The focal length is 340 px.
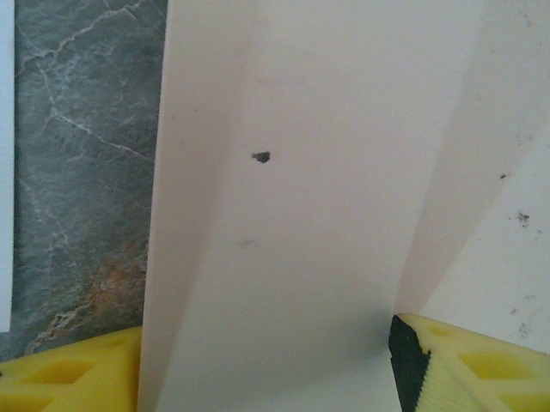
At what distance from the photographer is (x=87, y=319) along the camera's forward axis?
8.6cm

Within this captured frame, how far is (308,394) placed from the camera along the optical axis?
9.1 cm

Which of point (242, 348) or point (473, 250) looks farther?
point (473, 250)

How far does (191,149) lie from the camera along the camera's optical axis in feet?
0.248

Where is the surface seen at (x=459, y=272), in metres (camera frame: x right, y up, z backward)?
(0.058, -0.020, -0.102)

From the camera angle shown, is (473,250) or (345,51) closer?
(345,51)

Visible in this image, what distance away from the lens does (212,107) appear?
0.249 feet

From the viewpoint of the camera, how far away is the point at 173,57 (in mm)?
75

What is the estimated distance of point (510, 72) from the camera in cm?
10.5

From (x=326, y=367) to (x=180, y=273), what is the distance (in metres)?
0.048

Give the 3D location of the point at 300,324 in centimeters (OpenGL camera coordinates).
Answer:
(0.8, -3.0, -8.7)

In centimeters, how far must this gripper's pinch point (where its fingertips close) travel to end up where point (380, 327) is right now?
3.0

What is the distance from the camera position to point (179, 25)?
0.245 feet

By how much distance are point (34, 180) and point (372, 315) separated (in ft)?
0.303

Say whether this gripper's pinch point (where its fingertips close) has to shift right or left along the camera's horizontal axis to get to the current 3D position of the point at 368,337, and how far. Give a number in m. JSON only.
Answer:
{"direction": "right", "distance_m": 0.026}

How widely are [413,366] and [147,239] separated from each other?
2.84 inches

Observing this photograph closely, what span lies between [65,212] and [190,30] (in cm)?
5.2

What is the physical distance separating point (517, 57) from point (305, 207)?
0.283ft

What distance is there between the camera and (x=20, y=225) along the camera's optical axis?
7.8cm

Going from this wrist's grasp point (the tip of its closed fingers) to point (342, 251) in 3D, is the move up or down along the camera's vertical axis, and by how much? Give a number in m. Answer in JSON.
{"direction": "up", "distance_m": 0.023}

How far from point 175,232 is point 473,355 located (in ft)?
0.226

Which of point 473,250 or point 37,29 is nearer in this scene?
point 37,29

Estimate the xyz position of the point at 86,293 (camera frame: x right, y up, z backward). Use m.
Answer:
(-0.047, -0.022, -0.085)

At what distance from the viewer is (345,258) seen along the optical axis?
8.9cm

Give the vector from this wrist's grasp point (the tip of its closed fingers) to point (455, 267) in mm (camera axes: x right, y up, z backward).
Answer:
(55, 16, -8)
